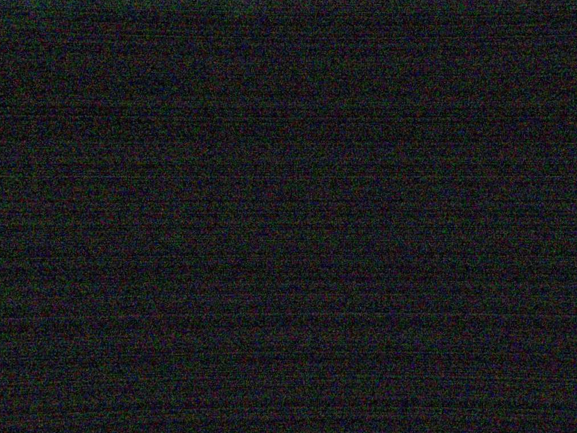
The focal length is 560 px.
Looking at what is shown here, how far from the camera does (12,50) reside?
44.1 meters

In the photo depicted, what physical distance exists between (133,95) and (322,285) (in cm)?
2397

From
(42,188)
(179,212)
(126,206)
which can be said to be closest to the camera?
(179,212)

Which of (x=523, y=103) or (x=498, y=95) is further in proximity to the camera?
(x=498, y=95)

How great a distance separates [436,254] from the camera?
1272 cm

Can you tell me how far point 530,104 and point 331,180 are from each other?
7307 mm

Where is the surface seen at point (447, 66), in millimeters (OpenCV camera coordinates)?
(6379, -5785, 21659)

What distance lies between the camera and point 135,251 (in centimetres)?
1417

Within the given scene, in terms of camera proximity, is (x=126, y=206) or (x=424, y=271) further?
(x=126, y=206)

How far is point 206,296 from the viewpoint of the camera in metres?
8.29

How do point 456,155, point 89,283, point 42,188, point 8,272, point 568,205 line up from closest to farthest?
point 89,283, point 8,272, point 568,205, point 456,155, point 42,188

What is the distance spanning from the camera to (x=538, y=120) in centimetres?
1724

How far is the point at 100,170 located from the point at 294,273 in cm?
2250

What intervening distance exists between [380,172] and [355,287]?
36.3 feet

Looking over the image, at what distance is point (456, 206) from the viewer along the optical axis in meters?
17.1

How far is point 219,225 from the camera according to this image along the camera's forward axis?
1811 cm

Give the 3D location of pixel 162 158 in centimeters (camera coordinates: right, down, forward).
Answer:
(-608, -275, 2800)

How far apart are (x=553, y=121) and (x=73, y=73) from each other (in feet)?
98.0

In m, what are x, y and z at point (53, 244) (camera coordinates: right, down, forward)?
(-6.44, 0.72, 16.26)

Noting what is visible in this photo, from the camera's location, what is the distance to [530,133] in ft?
58.1

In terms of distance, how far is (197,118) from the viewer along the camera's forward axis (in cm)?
2713

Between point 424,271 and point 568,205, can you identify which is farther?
point 568,205

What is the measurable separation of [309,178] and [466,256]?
982 cm
